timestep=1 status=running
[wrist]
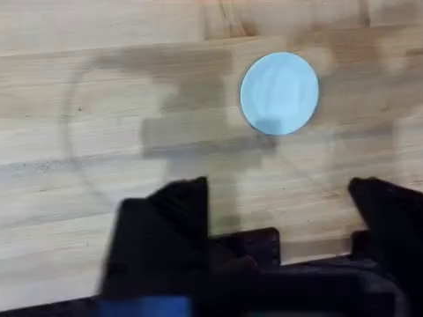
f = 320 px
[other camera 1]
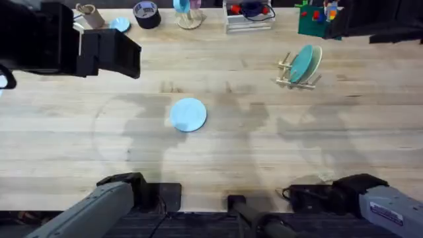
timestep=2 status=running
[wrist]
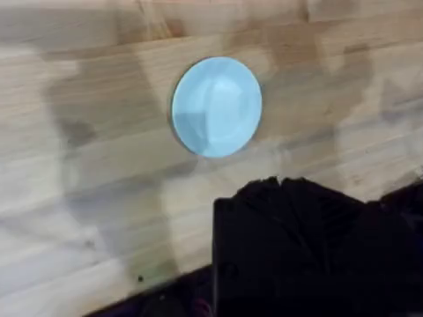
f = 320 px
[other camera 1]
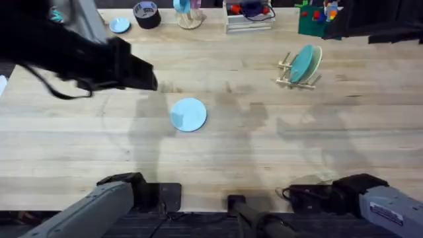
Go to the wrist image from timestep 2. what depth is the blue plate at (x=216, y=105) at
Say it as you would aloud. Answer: Thirty-eight centimetres.
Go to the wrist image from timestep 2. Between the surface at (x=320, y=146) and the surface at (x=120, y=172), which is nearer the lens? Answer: The surface at (x=120, y=172).
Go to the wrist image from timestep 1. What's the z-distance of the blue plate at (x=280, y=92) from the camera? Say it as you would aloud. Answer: Forty-six centimetres.
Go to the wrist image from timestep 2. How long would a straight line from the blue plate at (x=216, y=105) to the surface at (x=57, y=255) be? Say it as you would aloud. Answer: Twenty-four centimetres.
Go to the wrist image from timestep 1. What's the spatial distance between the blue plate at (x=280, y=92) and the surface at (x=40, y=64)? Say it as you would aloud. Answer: Thirty-two centimetres.
